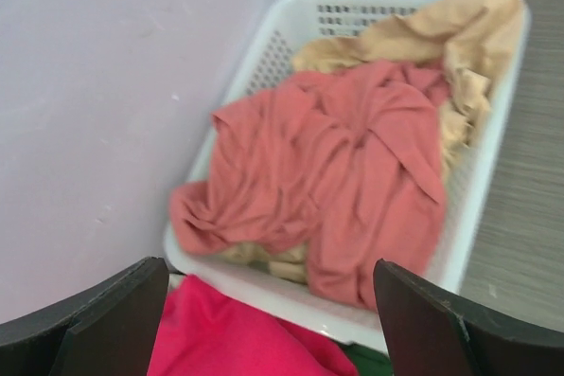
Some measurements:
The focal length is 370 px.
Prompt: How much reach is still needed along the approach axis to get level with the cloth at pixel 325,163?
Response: 20.1 cm

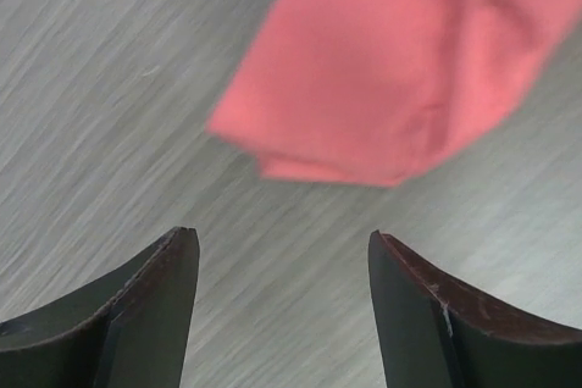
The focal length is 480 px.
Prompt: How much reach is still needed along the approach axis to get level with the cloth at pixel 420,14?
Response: 7.9 cm

